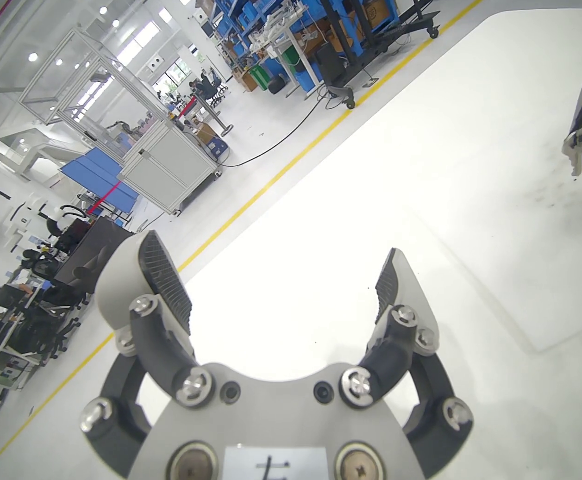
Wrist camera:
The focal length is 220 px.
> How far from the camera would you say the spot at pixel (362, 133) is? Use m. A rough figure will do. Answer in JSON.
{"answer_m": 0.4}
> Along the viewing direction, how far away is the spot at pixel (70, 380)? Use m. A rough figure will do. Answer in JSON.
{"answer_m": 2.2}
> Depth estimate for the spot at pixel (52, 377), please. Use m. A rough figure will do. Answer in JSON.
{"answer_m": 2.6}
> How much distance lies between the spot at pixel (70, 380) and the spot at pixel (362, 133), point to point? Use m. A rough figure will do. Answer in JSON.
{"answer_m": 3.7}
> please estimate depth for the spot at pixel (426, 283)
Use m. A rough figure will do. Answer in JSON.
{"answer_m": 0.2}
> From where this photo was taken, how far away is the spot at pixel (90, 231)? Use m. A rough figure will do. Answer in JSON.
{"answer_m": 3.1}
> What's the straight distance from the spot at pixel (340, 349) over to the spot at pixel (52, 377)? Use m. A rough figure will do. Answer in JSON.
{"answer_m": 4.4}
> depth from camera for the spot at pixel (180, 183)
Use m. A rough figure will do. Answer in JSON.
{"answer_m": 2.9}
